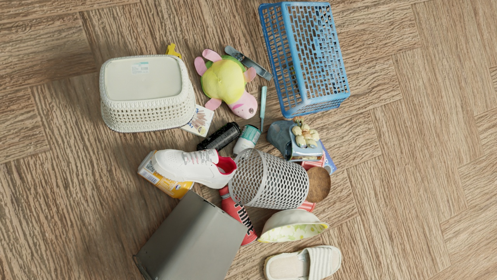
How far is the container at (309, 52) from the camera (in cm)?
111.8
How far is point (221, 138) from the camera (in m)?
1.01
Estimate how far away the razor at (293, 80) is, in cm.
116.3
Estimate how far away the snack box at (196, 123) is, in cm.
102.1
